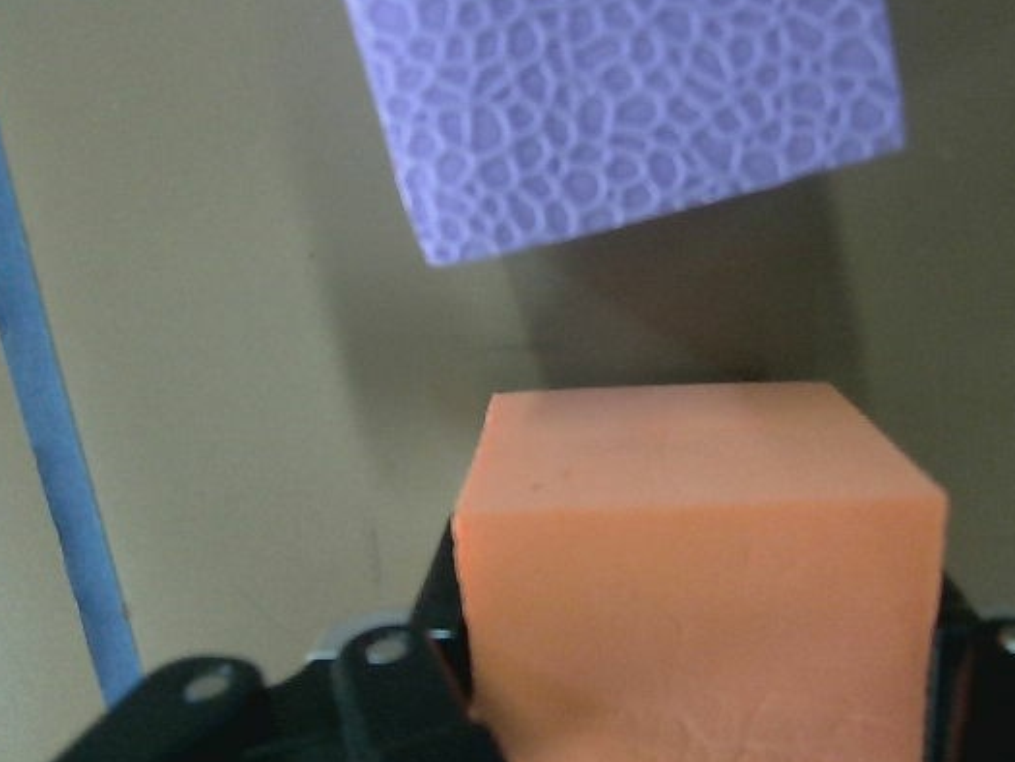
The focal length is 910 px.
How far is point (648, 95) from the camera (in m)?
0.10
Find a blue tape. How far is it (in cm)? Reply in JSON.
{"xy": [18, 306], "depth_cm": 17.6}
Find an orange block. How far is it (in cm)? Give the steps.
Pixel: (700, 565)
Edge pixels: (463, 590), (938, 590)
Apparent span = 938 - 463 = 475 px
Actual span ≈ 6.2 cm
Depth = focal length * actual span / apparent span = 910 * 6.2 / 475 = 11.9 cm
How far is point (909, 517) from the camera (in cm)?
11.6
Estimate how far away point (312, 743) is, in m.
0.09
